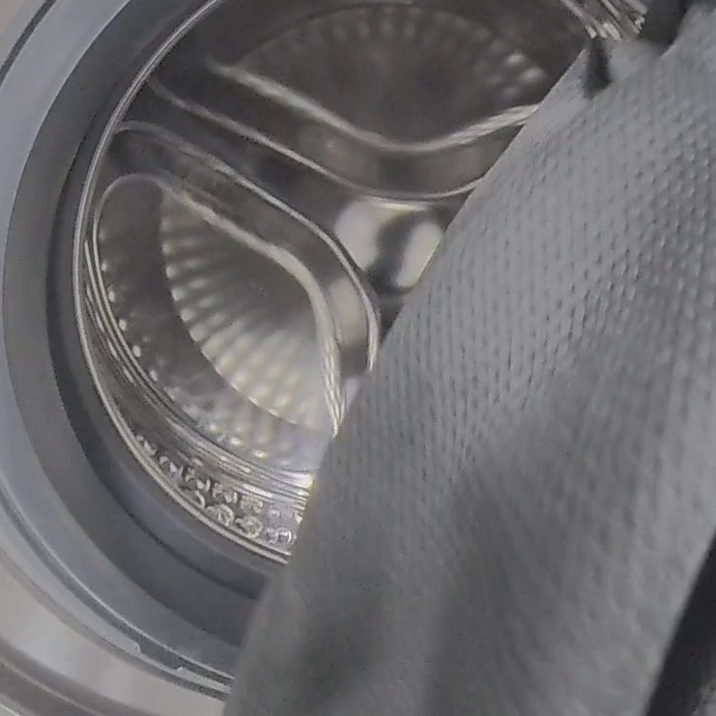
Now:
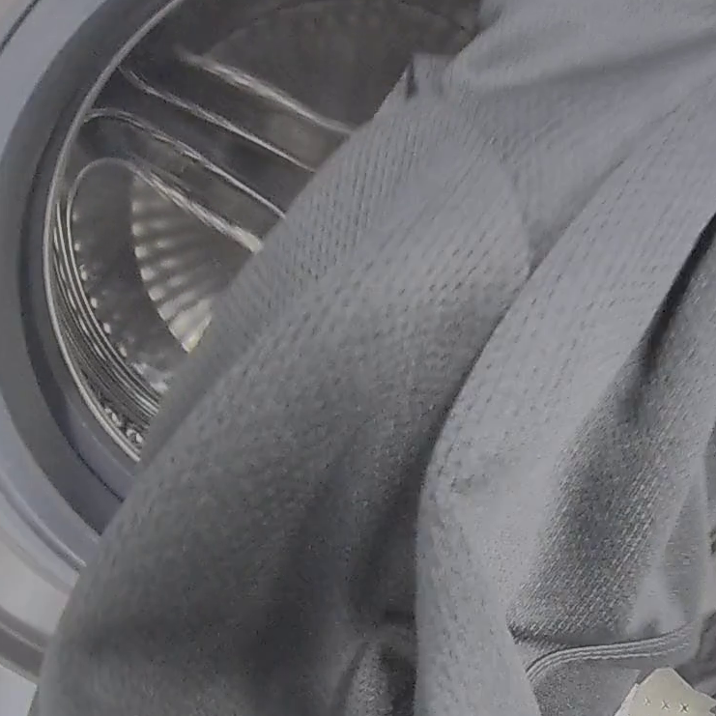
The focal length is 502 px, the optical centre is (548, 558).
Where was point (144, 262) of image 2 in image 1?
[175, 282]
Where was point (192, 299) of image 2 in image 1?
[225, 319]
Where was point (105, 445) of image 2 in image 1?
[141, 481]
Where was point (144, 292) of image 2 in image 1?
[175, 314]
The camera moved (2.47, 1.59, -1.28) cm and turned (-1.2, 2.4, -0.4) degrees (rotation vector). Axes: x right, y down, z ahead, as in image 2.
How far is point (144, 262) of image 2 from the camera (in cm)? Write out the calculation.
In image 1: (175, 282)
Lens distortion: too large to triangulate
Estimated depth ≈ 30.3 cm
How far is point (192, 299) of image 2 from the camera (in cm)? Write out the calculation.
In image 1: (225, 319)
Lens distortion: too large to triangulate
Estimated depth ≈ 34.1 cm
